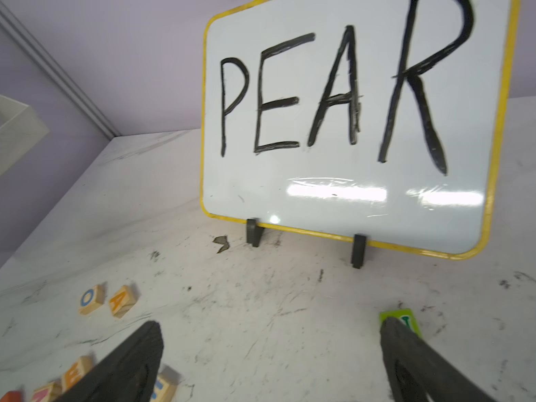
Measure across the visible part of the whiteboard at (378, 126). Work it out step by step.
Real size ≈ 34.8 cm
Edges: (202, 122), (502, 130)
Size in the image = √((502 - 202)² + (130 - 122)²) = 300 px
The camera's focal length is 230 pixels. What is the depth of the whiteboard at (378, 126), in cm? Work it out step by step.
Depth = focal length × real size / size in the image = 230 × 34.8 / 300 = 26.7 cm
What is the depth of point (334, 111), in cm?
26.5
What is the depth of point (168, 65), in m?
0.50
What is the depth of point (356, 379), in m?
0.21
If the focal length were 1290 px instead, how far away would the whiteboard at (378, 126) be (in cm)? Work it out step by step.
Depth = focal length × real size / size in the image = 1290 × 34.8 / 300 = 149.6 cm
